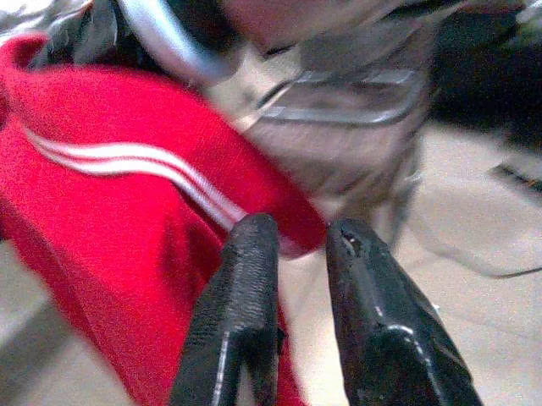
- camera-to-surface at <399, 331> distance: 5.9 centimeters
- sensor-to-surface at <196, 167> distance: 11.8 centimeters
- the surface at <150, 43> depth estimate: 12.6 centimeters
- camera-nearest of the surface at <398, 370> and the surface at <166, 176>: the surface at <398, 370>
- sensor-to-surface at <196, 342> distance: 5.9 centimeters
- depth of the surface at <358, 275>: 6.9 centimeters
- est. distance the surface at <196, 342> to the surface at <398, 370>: 3.5 centimeters
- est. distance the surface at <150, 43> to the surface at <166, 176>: 5.1 centimeters
